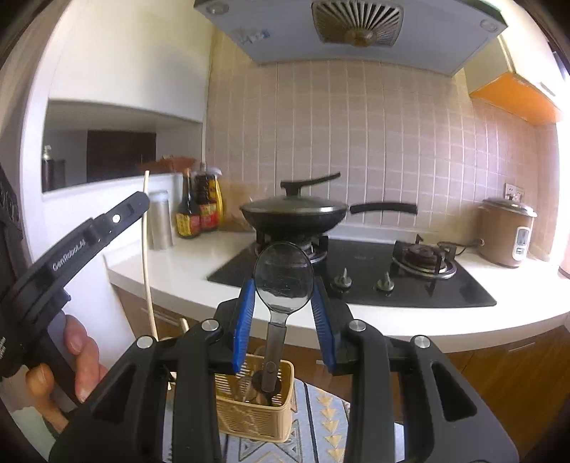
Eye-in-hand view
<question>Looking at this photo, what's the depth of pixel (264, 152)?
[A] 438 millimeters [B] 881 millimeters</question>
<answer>[B]</answer>
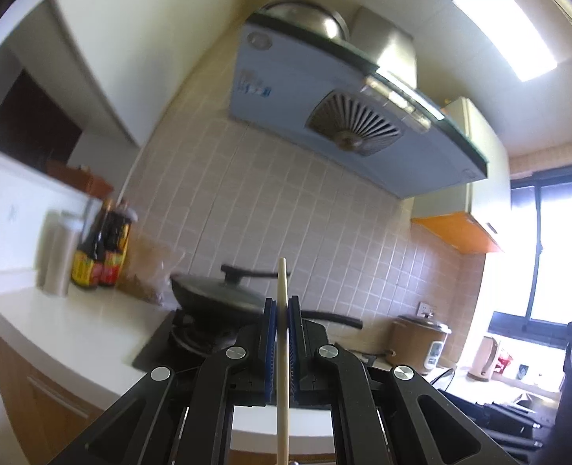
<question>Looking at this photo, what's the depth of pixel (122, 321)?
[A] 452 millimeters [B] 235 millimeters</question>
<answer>[A]</answer>
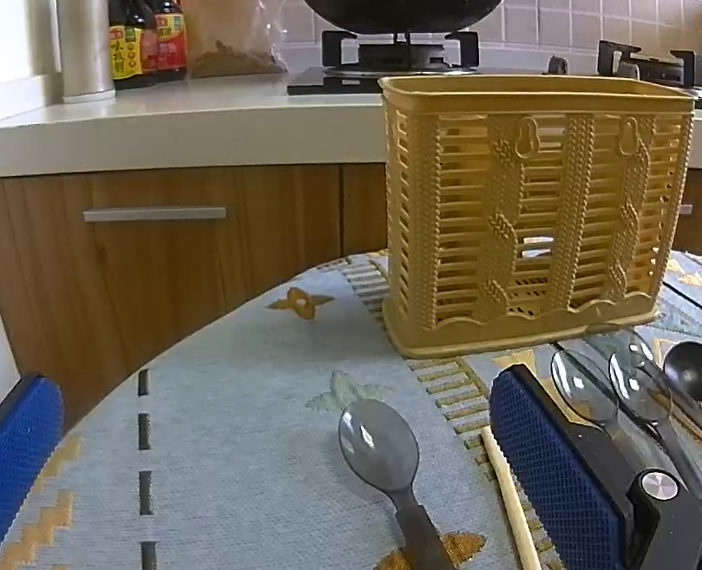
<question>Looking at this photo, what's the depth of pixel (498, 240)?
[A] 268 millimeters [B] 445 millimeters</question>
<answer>[A]</answer>
